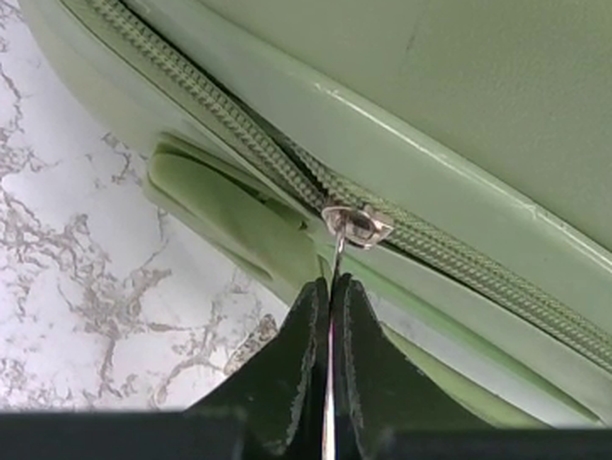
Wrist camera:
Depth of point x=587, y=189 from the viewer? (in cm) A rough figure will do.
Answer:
12
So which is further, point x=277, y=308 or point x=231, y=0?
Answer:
point x=277, y=308
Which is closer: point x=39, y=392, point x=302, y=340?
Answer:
point x=302, y=340
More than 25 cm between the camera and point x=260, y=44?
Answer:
no
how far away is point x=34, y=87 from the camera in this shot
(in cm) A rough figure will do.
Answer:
24
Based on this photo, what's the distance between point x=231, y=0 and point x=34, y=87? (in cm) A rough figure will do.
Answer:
14
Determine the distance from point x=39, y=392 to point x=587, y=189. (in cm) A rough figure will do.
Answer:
18
